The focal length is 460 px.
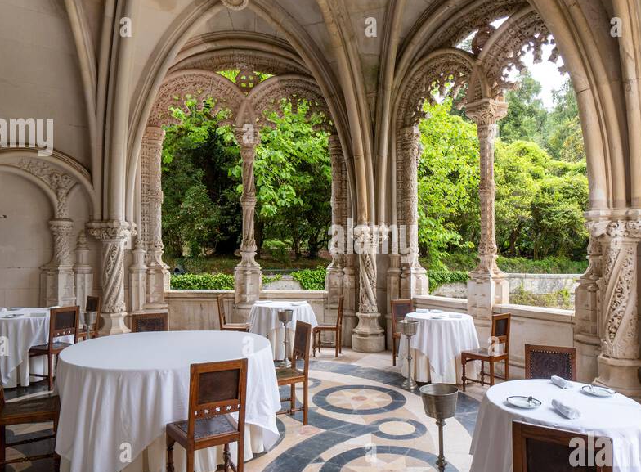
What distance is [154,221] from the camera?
961cm

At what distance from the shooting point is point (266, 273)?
15159 millimetres

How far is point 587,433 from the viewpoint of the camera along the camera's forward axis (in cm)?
183

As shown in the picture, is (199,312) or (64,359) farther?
(199,312)

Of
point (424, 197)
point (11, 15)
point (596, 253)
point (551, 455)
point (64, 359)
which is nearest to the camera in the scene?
point (551, 455)

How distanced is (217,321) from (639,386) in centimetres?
751

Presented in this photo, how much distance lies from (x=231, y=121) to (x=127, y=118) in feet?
6.55

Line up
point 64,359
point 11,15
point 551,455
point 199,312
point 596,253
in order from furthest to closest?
point 199,312 > point 11,15 > point 596,253 > point 64,359 > point 551,455

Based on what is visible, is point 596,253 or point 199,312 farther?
point 199,312

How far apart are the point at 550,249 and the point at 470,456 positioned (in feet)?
45.5

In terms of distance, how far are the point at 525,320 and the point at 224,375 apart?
4.52m

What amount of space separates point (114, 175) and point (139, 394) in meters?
5.80

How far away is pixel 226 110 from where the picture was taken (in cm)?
975

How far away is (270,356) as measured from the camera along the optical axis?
3.75 m

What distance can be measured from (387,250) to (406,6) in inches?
151

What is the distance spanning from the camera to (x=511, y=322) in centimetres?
604

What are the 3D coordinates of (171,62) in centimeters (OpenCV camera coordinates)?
(-237, -278, 815)

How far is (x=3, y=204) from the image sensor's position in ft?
25.8

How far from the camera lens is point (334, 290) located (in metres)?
8.58

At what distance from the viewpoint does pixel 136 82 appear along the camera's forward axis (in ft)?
27.2

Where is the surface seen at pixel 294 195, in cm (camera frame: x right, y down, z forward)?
(-71, -122, 1484)

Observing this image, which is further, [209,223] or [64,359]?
[209,223]

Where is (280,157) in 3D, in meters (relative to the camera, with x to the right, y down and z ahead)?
(-1.09, -2.25, 14.08)
